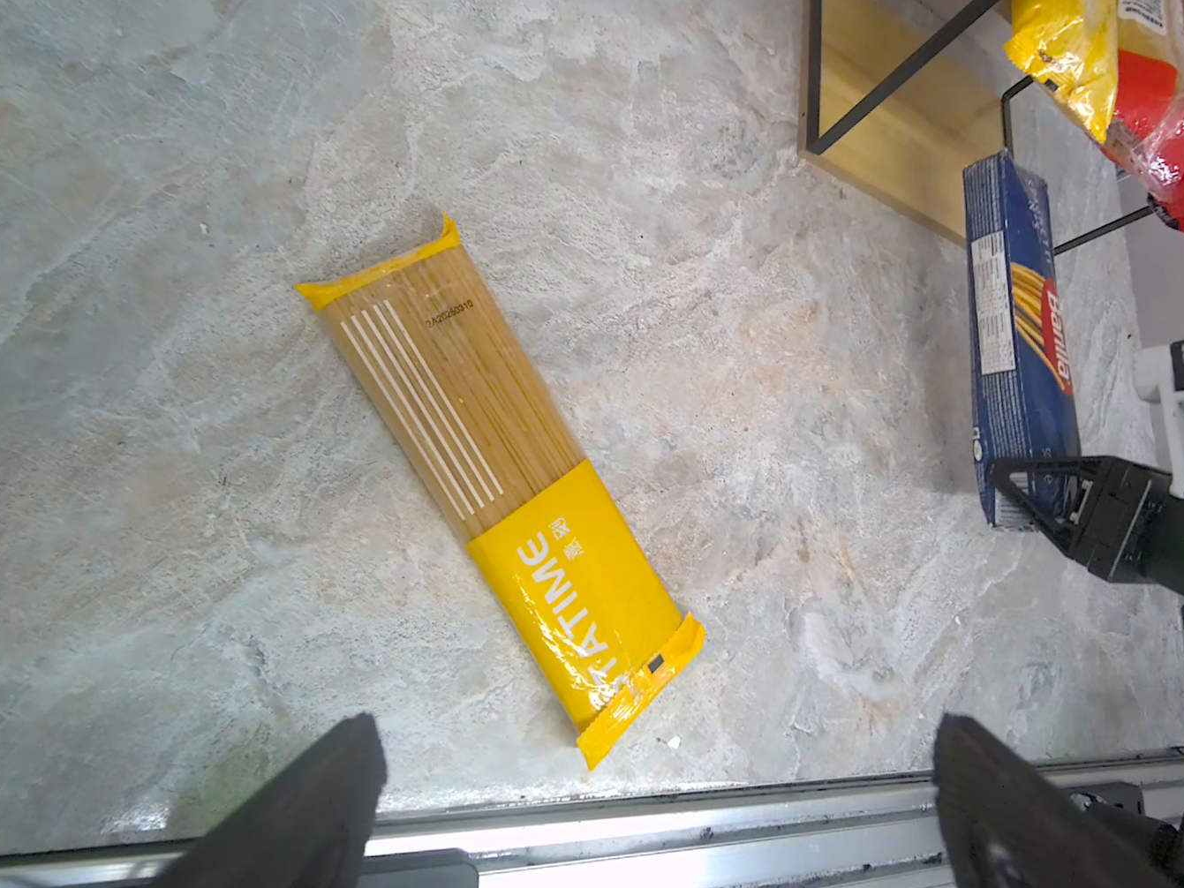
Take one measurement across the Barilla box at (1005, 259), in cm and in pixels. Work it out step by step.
Actual span ≈ 21.9 cm
Edge pixels: (994, 154), (1027, 456)
Span in pixels = √((1027 - 994)² + (456 - 154)²) = 304 px
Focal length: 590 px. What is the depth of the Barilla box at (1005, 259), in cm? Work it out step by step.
Distance from the camera = focal length × actual span / span in pixels = 590 × 21.9 / 304 = 42.5 cm
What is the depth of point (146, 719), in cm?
24.2
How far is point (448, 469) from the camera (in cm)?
29.6
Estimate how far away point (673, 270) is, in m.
0.42
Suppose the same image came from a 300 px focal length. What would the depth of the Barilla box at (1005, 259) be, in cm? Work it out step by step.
Distance from the camera = focal length × actual span / span in pixels = 300 × 21.9 / 304 = 21.6 cm
